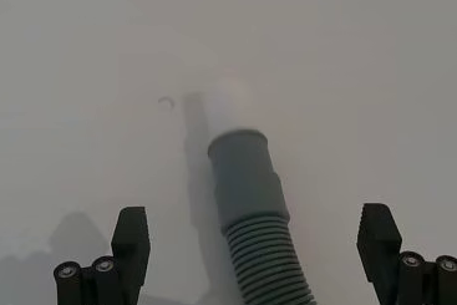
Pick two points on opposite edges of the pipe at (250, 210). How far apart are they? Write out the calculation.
Physical size ≈ 2.5 cm
Opposite edges: (220, 220), (283, 200)
Size in pixels = √((283 − 220)² + (220 − 200)²) = 66 px
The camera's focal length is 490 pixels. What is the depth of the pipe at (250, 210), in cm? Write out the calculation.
Depth = focal length × physical size / size in pixels = 490 × 2.5 / 66 = 18.6 cm
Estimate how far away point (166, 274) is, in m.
0.199
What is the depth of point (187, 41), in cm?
26.0
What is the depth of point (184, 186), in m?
0.220
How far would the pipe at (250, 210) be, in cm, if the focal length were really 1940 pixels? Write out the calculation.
Depth = focal length × physical size / size in pixels = 1940 × 2.5 / 66 = 73.5 cm
